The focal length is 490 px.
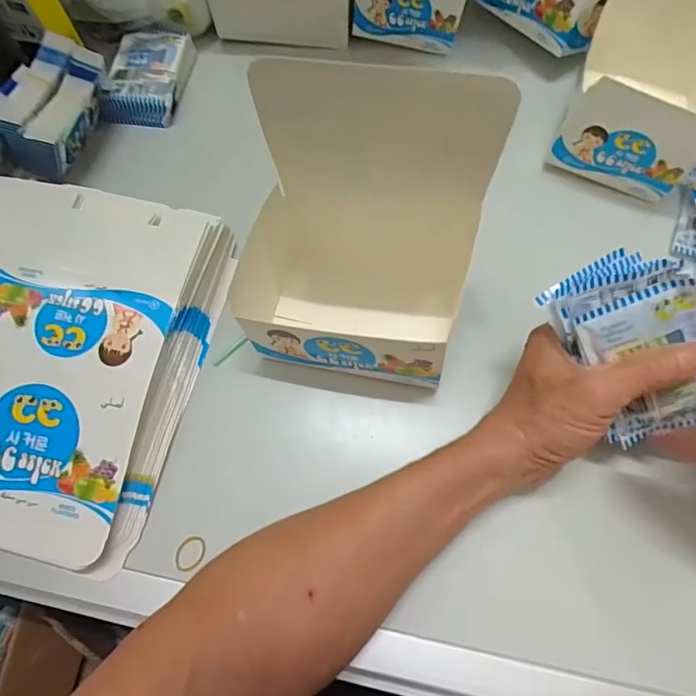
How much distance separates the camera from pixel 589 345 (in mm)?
287

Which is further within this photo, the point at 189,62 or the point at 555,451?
the point at 189,62

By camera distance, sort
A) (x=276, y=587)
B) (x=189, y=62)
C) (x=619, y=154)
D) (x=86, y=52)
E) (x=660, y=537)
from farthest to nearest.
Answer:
(x=189, y=62) → (x=86, y=52) → (x=619, y=154) → (x=660, y=537) → (x=276, y=587)

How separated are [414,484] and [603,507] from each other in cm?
14.0

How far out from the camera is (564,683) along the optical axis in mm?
357

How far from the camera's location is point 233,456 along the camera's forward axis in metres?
0.428

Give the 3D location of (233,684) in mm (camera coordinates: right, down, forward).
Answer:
(-55, 163, 237)

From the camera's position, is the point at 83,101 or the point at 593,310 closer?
the point at 593,310

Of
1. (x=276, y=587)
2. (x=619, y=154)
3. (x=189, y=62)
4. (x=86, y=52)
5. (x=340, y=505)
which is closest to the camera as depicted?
(x=276, y=587)

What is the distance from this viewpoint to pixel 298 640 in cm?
25.4

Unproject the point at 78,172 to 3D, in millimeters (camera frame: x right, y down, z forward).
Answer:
(-253, -164, 457)

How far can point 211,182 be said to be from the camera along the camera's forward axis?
553mm

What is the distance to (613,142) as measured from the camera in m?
0.390

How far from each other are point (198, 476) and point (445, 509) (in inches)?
8.10

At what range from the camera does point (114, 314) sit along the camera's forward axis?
34.8 centimetres

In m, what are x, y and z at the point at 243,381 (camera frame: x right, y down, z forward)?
(-0.092, 0.030, 0.429)

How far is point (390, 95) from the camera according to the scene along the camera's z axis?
0.788 feet

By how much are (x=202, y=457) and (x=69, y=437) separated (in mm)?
100

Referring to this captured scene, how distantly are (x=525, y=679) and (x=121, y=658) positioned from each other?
28.4cm

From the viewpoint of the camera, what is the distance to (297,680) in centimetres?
26.2

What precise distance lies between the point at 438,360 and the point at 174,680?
8.88 inches

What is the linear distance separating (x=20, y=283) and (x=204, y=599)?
25.9cm

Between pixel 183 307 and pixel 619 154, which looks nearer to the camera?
pixel 183 307
